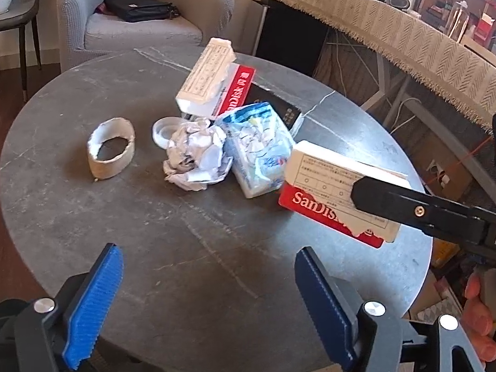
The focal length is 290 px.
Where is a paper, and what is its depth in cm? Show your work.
Pixel: (197, 162)
Opposite edges: (186, 123), (204, 189)
Size in pixels = sqrt((204 - 186)**2 + (189 - 123)**2) = 68 px
Physical size ~ 5.3 cm
Distance from the camera = focal length * physical size / size in pixels = 290 * 5.3 / 68 = 22.6 cm
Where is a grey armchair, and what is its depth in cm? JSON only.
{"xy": [205, 5], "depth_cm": 107.0}
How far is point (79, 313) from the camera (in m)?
0.073
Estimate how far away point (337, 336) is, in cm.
7.0
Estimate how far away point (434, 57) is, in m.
0.604
